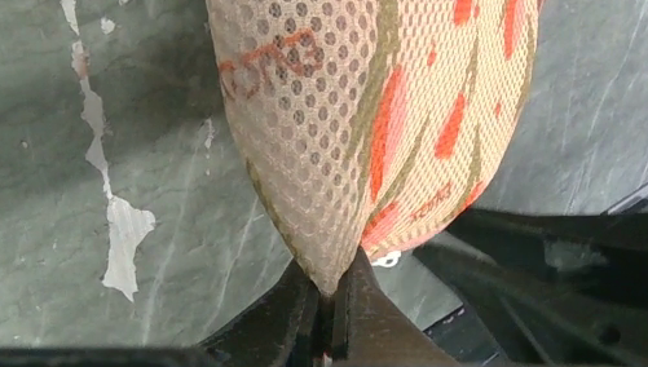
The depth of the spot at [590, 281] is 21.2 centimetres.
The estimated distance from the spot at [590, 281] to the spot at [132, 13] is 18.8 centimetres.
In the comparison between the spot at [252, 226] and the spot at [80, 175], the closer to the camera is the spot at [80, 175].
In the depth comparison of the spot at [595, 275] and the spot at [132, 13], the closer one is the spot at [132, 13].
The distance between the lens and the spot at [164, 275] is 20.1 centimetres.
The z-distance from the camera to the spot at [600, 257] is 20.3 centimetres.
